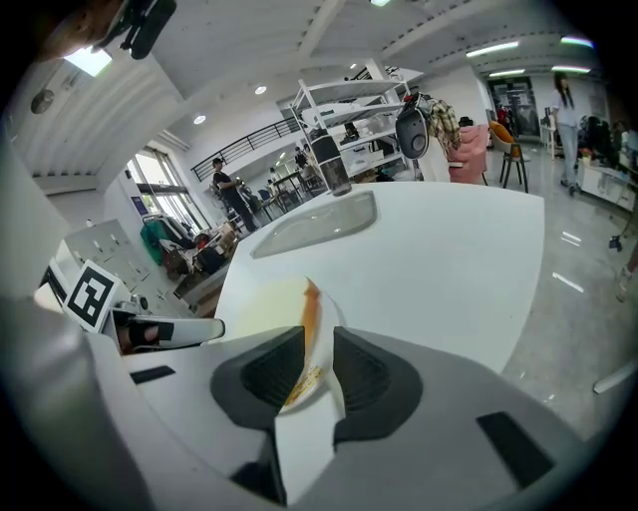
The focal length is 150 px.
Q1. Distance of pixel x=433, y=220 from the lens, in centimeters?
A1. 20.7 cm

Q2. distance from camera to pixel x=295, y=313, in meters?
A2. 0.140 m

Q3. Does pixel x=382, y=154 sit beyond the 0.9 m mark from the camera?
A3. Yes

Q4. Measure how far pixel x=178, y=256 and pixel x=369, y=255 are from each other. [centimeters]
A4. 306.0 cm

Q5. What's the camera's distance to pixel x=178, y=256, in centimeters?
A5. 203.3 cm

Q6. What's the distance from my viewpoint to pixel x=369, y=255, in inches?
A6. 8.3 in

